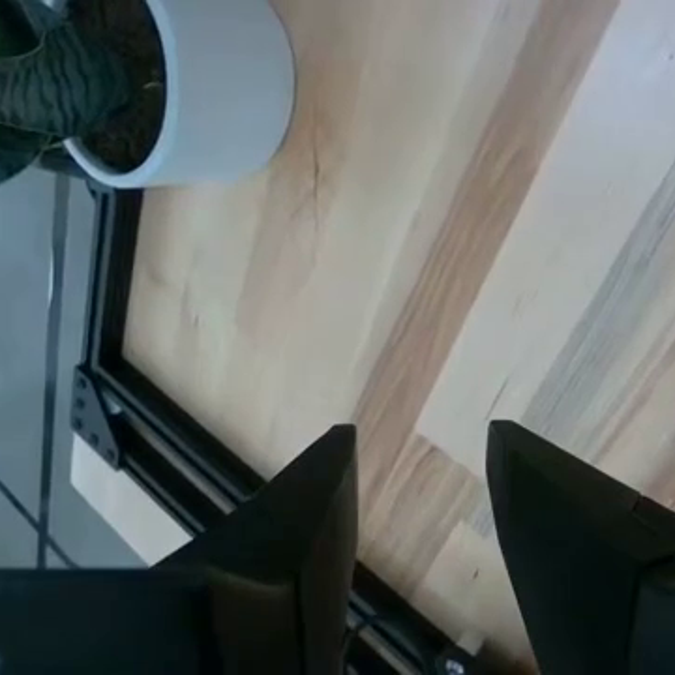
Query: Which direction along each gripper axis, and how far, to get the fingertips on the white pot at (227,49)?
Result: 7.0 centimeters left; 8.6 centimeters up; 19.4 centimeters forward
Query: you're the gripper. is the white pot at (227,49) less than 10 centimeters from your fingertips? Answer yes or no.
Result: No
